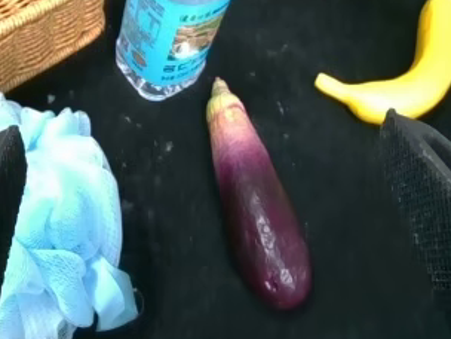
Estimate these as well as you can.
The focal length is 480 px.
How wide is the eggplant at column 261, row 213, so I know how far to open the claw?
A: 0.8 inches
B: 1.6 inches
C: 3.2 inches
D: 6.7 inches
B
Order the banana at column 436, row 58 and the eggplant at column 261, row 213 by distance to the camera: which is closest?
A: the eggplant
B: the banana
A
How long is the eggplant at column 261, row 213, measured along its longest visible side?
A: 13.1 inches
B: 18.7 inches
C: 6.5 inches
D: 9.2 inches
C
Say how far the eggplant at column 261, row 213 is from the sponge at column 54, row 243.
A: 13.5 inches
B: 5.4 inches
C: 8.6 inches
D: 3.5 inches
B
What's the depth to the sponge at column 54, row 243?
A: 2.8 inches
B: 1.7 inches
C: 8.3 inches
D: 4.8 inches
C
